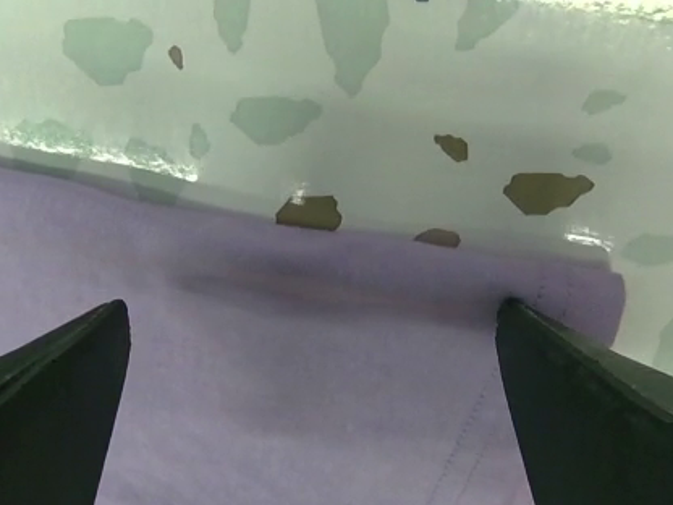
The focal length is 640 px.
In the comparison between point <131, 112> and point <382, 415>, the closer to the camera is point <131, 112>.
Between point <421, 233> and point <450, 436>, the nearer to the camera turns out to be point <421, 233>.
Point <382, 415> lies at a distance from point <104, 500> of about 10.1 cm.
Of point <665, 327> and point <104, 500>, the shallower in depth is point <665, 327>.
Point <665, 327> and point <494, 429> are 5.2 cm apart.
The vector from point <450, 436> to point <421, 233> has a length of 6.3 cm.
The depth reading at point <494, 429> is 17.8 cm.
